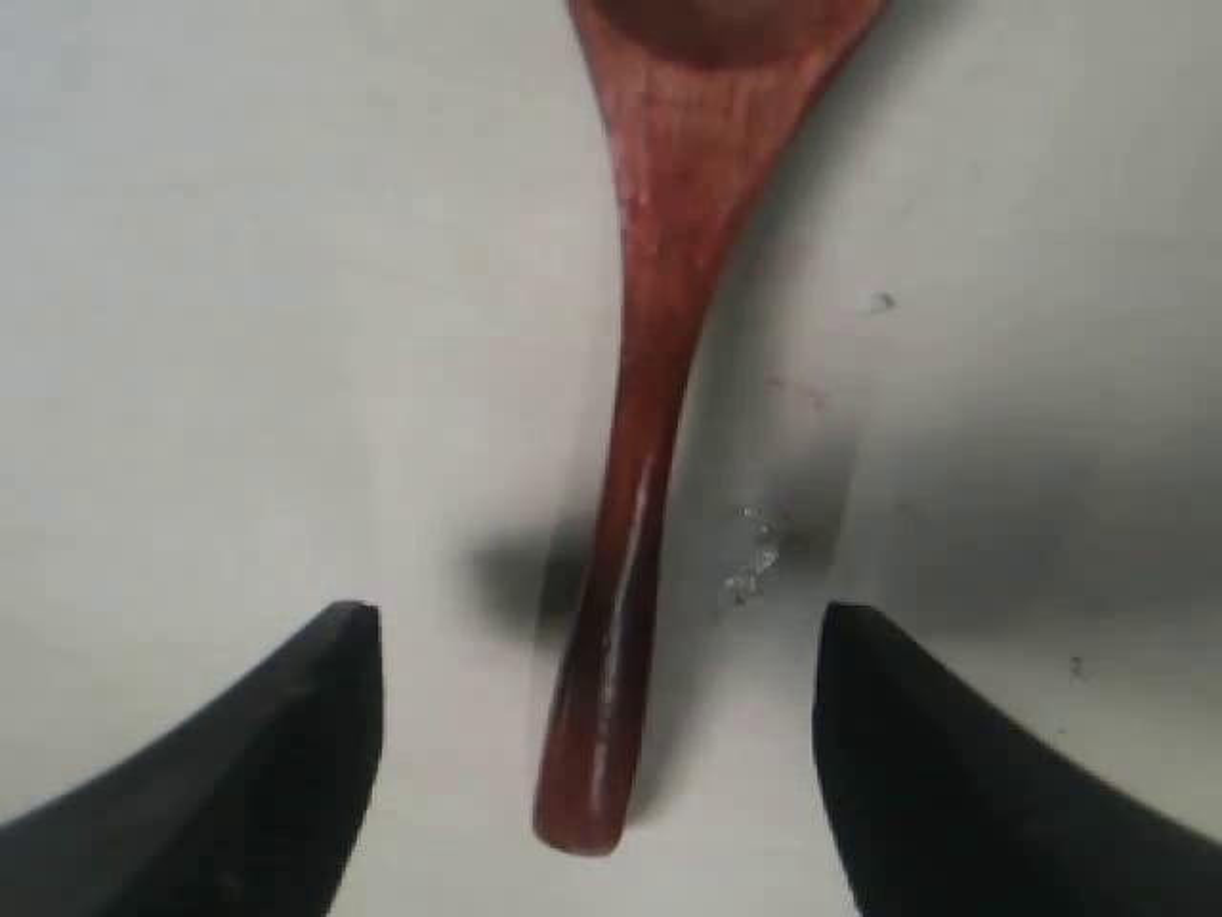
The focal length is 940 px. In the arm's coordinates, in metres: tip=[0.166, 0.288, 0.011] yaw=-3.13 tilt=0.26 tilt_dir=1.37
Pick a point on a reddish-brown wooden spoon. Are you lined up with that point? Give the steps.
Reddish-brown wooden spoon: at (707, 85)
Where the gripper would land: (606, 637)
Gap right in the image ≈ 0.008 m
Gap up in the image ≈ 0.071 m
Image right, in the arm's axes = (cos(yaw), sin(yaw)) = (cos(-3.13), sin(-3.13)) = (-1.000, -0.012)
Image up, in the arm's axes = (-sin(yaw), cos(yaw)) = (0.012, -1.000)
Move = gap right × image right + gap up × image up = 0.008 × (-1.000, -0.012) + 0.071 × (0.012, -1.000) = (-0.007, -0.071) m
Goal = tip + move = (0.166, 0.288) + (-0.007, -0.071) = (0.159, 0.217) m
Length of the move = √((-0.007)² + (-0.071)²) = 0.071 m
Lined up (within 0.02 m)? 0.071 ≥ 0.02, so no
